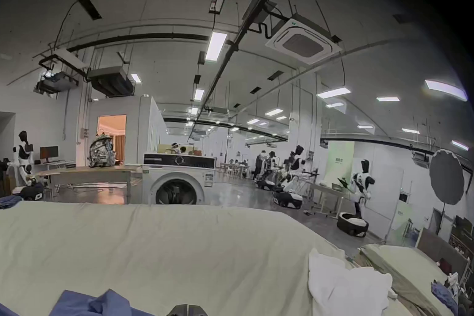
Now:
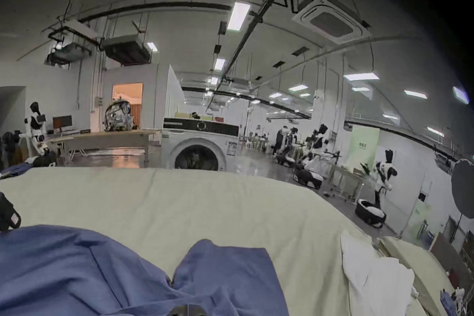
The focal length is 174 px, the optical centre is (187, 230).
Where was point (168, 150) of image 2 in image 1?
[148, 185]
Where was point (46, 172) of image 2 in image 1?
[33, 208]
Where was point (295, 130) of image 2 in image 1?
[273, 153]
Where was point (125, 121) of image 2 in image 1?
[108, 157]
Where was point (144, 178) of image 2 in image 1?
[124, 216]
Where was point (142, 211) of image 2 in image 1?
[121, 248]
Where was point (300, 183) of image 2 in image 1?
[280, 205]
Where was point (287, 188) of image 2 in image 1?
[258, 215]
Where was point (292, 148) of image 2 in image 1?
[271, 171]
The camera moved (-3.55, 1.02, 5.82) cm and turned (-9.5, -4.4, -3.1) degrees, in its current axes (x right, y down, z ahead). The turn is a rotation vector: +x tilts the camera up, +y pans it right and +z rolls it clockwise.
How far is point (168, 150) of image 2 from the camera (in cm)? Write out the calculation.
In image 1: (148, 185)
Lens distortion: too large to triangulate
Depth by eye ≈ 124.8 cm
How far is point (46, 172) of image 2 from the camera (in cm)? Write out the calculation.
In image 1: (33, 208)
Lens distortion: too large to triangulate
Depth by eye ≈ 70.1 cm
